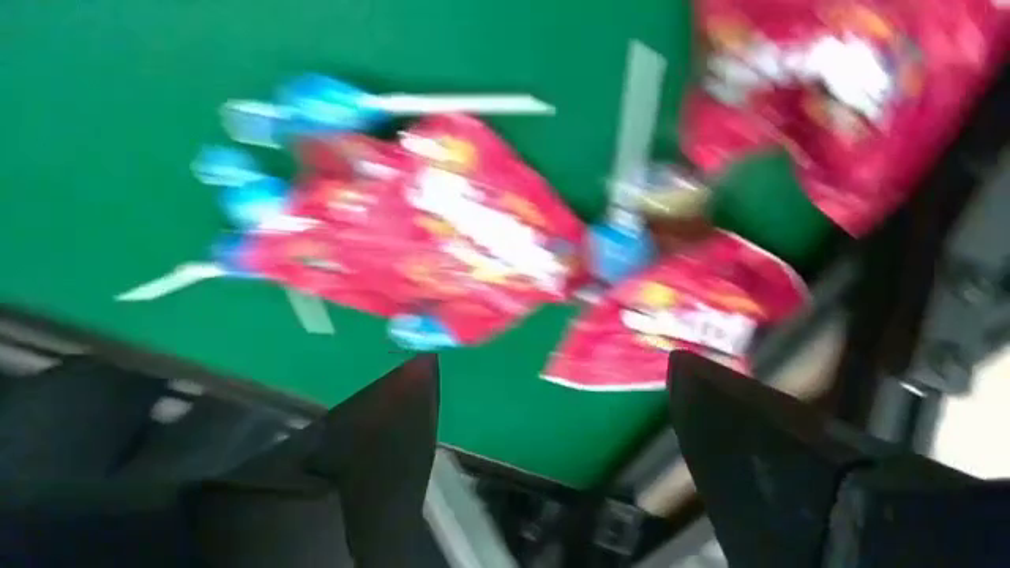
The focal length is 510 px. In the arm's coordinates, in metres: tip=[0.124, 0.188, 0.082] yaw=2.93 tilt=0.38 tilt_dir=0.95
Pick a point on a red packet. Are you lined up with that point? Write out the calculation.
Red packet: pixel (696, 306)
Going straight down, the gripper lands at: (586, 176)
Offset right in the image ≈ 0.040 m
Offset up in the image ≈ -0.028 m
Image right, in the arm's axes = (cos(yaw), sin(yaw)) = (cos(2.93), sin(2.93)) = (-0.978, 0.210)
Image up, in the arm's axes = (-sin(yaw), cos(yaw)) = (-0.210, -0.978)
Move = offset right × image right + offset up × image up = 0.040 × (-0.978, 0.210) + (-0.028) × (-0.210, -0.978) = (-0.033, 0.036) m
Goal = tip + move = (0.124, 0.188) + (-0.033, 0.036) = (0.091, 0.224) m
Length of the move = √((-0.033)² + 0.036²) = 0.049 m
Lined up (within 0.02 m)? 0.049 ≥ 0.02, so no
